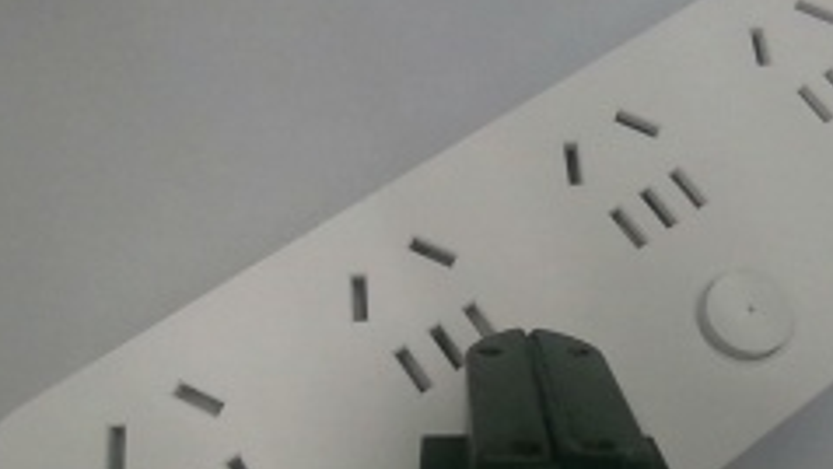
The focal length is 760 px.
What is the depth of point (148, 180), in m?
0.157
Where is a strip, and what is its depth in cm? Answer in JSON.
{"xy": [313, 348], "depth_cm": 11.7}
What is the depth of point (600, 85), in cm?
13.1
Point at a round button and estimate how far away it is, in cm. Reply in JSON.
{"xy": [743, 313], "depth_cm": 11.9}
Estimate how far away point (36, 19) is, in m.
0.167
